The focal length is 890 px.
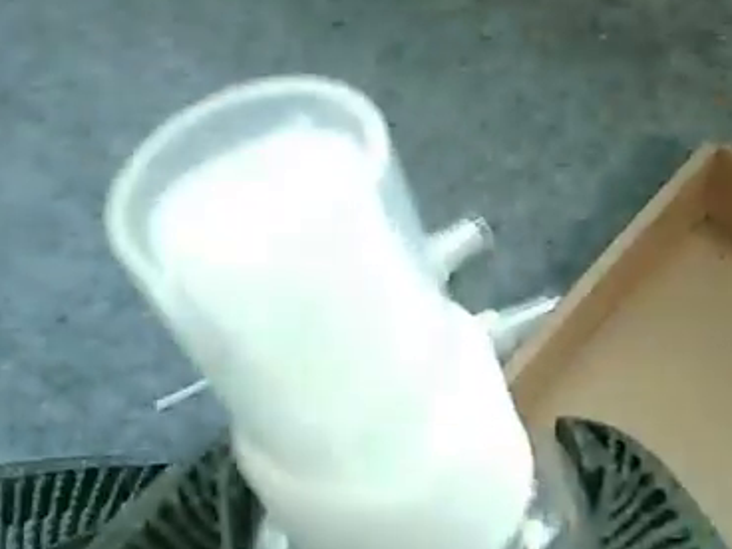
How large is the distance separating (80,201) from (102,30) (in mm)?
100

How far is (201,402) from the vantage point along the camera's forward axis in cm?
33.3

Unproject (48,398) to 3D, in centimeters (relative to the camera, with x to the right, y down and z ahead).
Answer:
(-11.5, 4.5, 34.0)

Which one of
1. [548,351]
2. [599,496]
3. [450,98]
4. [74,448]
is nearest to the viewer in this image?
[599,496]

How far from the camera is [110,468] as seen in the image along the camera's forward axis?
0.179m

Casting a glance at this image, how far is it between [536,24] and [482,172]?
0.090 m

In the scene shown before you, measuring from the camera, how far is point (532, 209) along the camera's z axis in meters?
0.361

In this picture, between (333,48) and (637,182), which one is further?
(333,48)

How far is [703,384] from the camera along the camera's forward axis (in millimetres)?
313

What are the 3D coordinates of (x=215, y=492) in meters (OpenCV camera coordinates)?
(-0.017, 0.025, 0.107)

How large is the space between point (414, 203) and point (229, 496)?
268 millimetres

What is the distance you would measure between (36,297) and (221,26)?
6.12 inches

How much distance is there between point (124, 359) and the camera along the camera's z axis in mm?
346

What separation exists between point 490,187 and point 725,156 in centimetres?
9.5

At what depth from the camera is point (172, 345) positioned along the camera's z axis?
0.347 metres

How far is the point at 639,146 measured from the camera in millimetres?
373

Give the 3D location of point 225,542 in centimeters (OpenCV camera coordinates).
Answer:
(-1.5, 2.9, 10.1)

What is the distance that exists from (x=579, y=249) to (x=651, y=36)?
0.408ft

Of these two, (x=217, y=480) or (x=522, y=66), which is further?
(x=522, y=66)

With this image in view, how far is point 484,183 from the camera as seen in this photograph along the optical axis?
37.0 centimetres

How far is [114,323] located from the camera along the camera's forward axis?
35.4 centimetres

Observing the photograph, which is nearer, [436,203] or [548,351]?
[548,351]

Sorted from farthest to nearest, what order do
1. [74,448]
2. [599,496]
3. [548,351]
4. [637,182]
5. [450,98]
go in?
[450,98] → [637,182] → [74,448] → [548,351] → [599,496]
